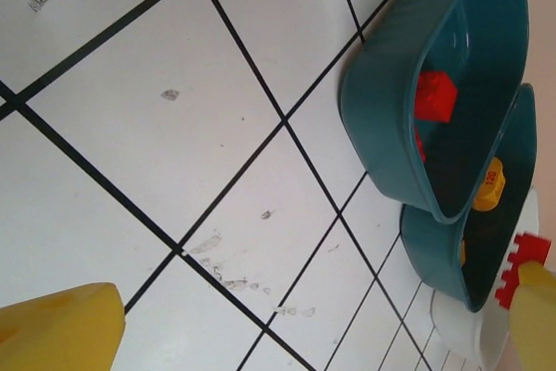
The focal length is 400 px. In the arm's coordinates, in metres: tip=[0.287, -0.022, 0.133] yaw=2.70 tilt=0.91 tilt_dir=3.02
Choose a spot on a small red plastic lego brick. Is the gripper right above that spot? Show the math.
Small red plastic lego brick: pixel (436, 93)
Spot straight below the gripper: (97, 200)
Gap right in the picture: about 0.264 m
Gap up in the picture: about 0.038 m
Picture right, in the arm's axes = (cos(yaw), sin(yaw)) = (cos(2.70), sin(2.70)) = (-0.904, 0.427)
Picture up, in the arm's axes = (-sin(yaw), cos(yaw)) = (-0.427, -0.904)
Move = gap right * picture right + gap up * picture up = 0.264 * (-0.904, 0.427) + 0.038 * (-0.427, -0.904) = (-0.255, 0.078) m
Target = tip + move = (0.287, -0.022) + (-0.255, 0.078) = (0.032, 0.056) m
Distance to move = sqrt((-0.255)^2 + 0.078^2) = 0.267 m
Lined up (within 0.02 m)? 0.267 >= 0.02, so no
